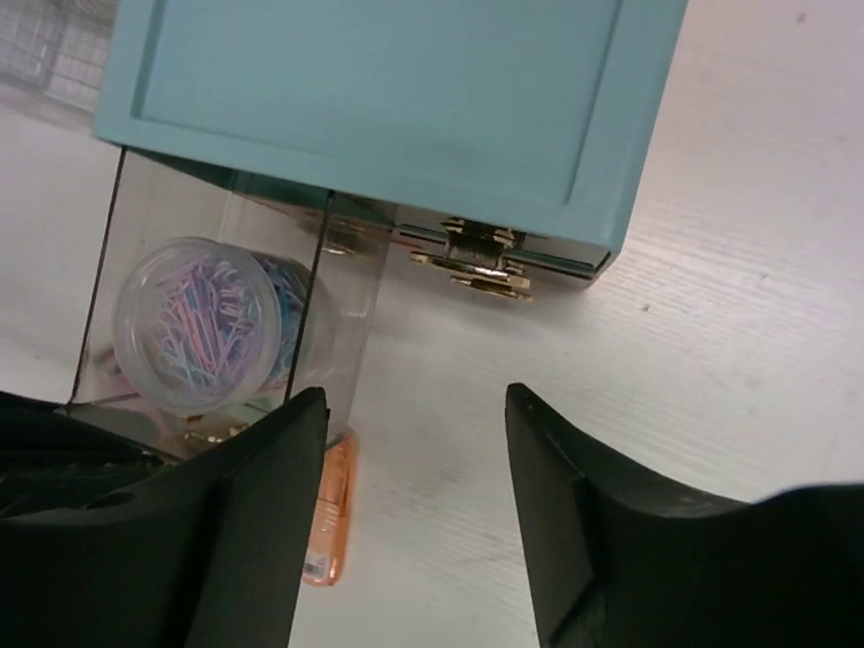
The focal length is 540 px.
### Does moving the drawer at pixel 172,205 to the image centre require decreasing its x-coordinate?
no

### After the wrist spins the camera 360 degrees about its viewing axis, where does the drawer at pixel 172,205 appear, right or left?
left

